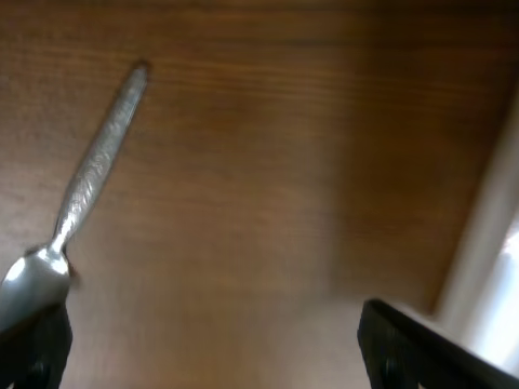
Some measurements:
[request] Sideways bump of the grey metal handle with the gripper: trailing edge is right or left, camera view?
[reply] right
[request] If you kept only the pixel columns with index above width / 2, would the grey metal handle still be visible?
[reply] no
